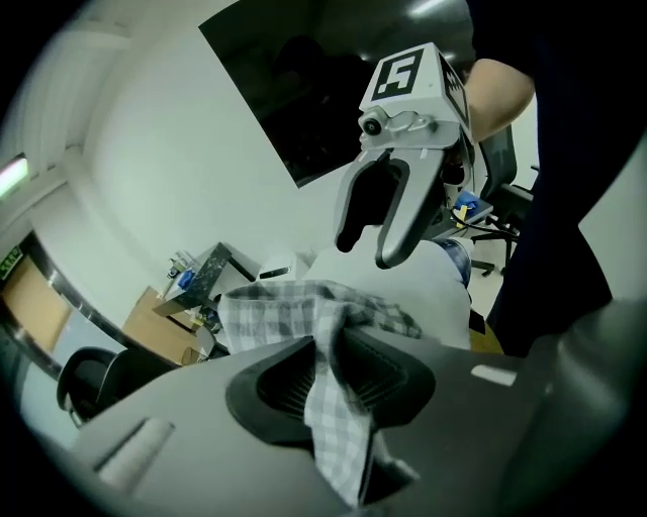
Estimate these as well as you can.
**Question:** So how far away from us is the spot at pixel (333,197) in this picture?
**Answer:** Roughly 0.951 metres.

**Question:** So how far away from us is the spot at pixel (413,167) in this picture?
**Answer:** It's roughly 0.095 metres from the lens.

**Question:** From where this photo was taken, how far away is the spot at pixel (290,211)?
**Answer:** 0.996 metres, roughly.

